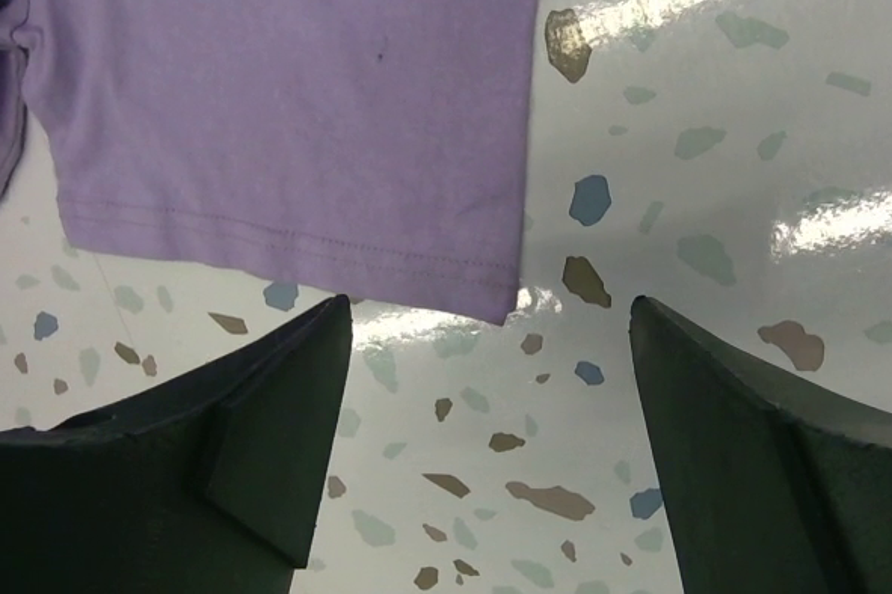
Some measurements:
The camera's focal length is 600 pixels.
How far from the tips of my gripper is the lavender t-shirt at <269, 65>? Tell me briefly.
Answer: From the end effector fingertips to the lavender t-shirt at <269, 65> it is 4.7 inches.
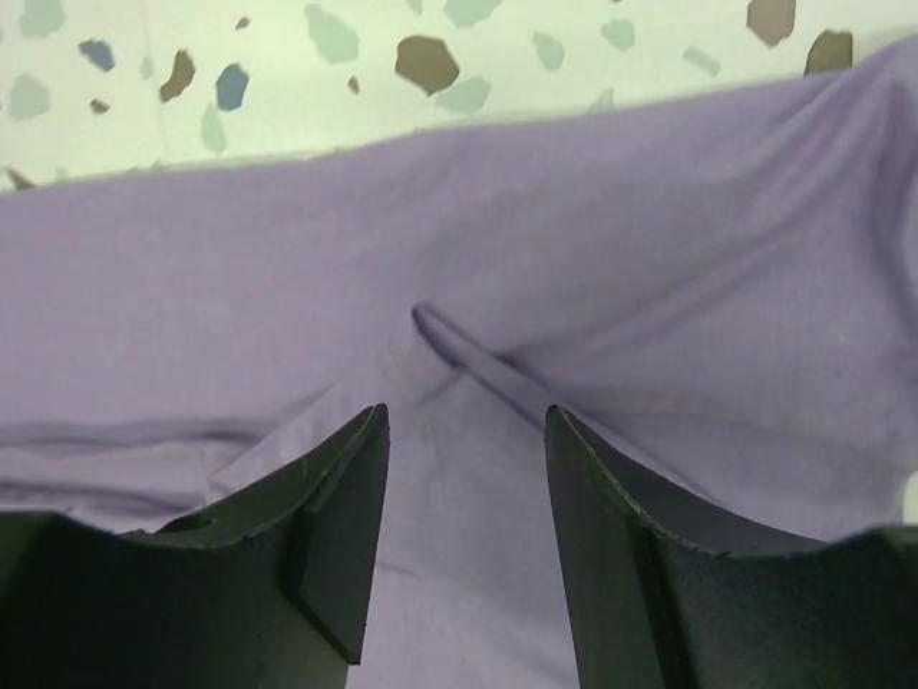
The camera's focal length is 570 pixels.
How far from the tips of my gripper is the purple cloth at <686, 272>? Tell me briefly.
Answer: From the end effector fingertips to the purple cloth at <686, 272> it is 3.0 inches.
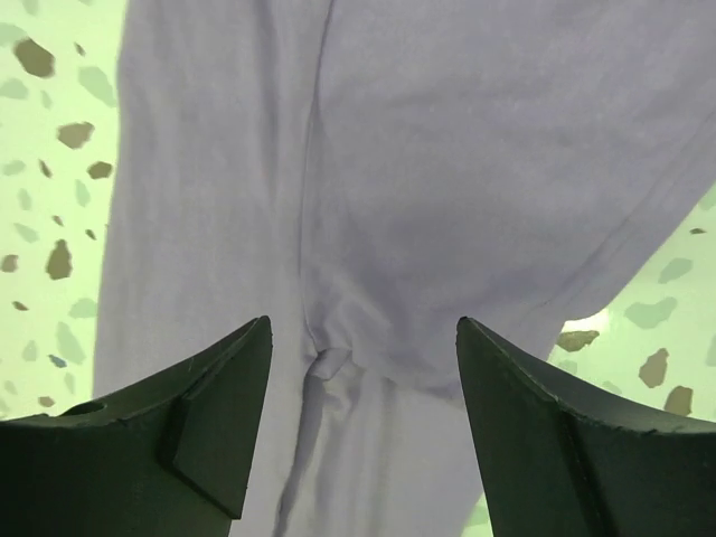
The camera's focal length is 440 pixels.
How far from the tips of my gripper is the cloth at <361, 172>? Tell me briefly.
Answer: From the end effector fingertips to the cloth at <361, 172> it is 3.3 inches.
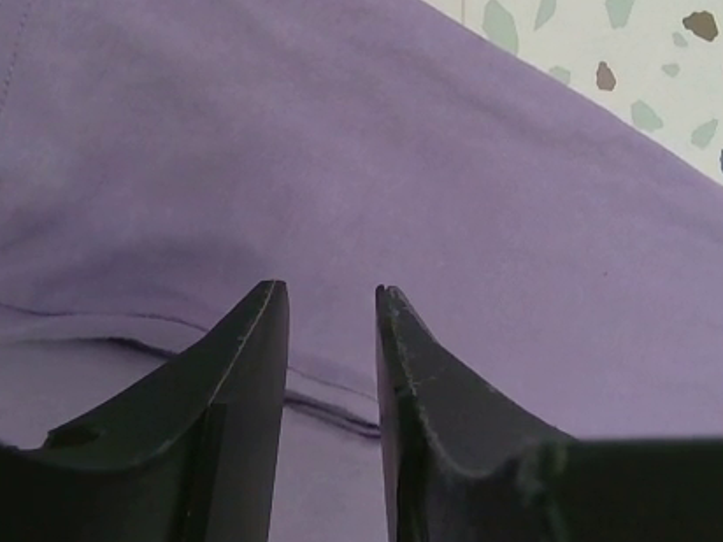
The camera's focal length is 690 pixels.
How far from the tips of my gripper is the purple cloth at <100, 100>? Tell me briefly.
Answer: From the end effector fingertips to the purple cloth at <100, 100> it is 3.3 inches.
